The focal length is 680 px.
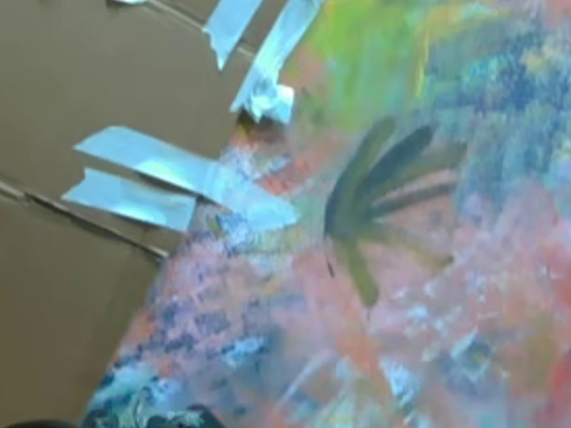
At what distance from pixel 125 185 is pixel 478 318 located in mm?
617

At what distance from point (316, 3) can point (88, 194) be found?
402 mm

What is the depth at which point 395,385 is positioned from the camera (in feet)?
3.751

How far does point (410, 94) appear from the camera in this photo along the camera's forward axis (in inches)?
40.44

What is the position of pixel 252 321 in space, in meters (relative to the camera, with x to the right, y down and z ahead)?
(-0.053, 0.159, 1.023)

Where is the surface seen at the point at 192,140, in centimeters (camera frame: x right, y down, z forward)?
(-12.9, -10.0, 91.5)

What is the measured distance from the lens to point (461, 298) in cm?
114.6

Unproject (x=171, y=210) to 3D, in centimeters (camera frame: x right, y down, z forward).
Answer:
(-15.9, -0.4, 92.7)

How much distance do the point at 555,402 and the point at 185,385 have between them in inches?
25.47

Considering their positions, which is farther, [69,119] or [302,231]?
[302,231]

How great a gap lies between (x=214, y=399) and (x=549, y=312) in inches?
22.41

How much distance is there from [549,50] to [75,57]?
0.698 m

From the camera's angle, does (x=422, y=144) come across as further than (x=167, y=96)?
Yes

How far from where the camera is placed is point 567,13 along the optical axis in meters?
1.088

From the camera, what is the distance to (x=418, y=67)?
3.350 feet

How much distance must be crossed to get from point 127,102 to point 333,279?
1.349 feet

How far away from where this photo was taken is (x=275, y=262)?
101.3cm

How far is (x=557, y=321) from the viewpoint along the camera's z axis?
1221 mm

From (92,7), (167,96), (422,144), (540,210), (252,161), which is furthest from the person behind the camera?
(540,210)

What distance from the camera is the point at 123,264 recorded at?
920mm

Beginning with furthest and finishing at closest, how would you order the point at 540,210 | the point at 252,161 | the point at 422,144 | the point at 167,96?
the point at 540,210 > the point at 422,144 > the point at 252,161 > the point at 167,96

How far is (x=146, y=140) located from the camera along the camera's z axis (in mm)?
891

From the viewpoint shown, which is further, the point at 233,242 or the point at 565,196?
the point at 565,196
